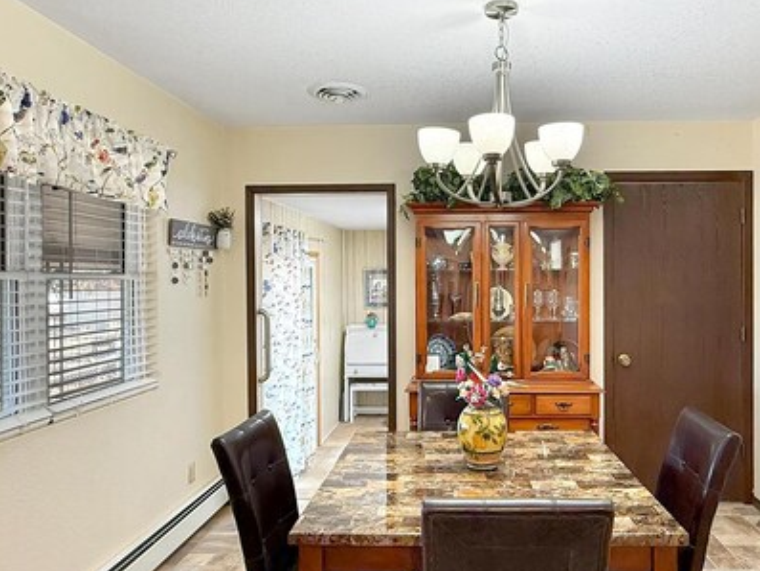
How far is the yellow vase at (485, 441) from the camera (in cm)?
223.0
